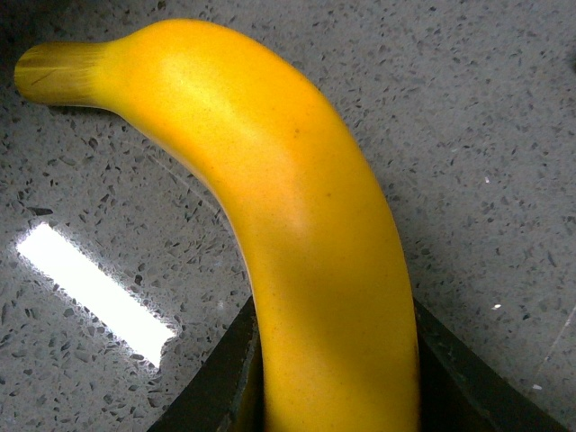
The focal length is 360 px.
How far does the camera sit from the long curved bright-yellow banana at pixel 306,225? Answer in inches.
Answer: 2.6 in
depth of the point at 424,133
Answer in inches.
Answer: 5.1 in
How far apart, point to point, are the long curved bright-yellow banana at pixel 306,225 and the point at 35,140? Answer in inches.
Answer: 3.7 in
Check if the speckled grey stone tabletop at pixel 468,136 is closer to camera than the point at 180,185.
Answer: no
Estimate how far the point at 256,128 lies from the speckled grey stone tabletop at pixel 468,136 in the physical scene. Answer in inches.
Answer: 3.8 in
